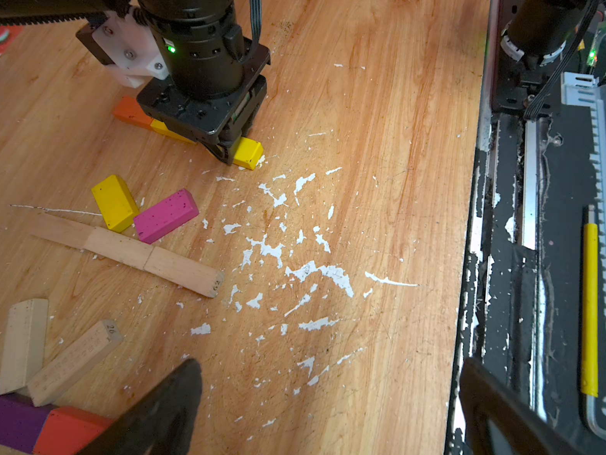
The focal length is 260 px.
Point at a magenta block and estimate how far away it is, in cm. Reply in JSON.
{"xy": [176, 209], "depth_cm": 27.6}
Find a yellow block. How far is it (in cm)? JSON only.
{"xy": [112, 195], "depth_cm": 28.8}
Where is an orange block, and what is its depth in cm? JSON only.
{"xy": [71, 428], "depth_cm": 21.6}
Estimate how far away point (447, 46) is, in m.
0.34
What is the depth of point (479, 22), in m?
0.35
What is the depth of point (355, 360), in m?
0.23
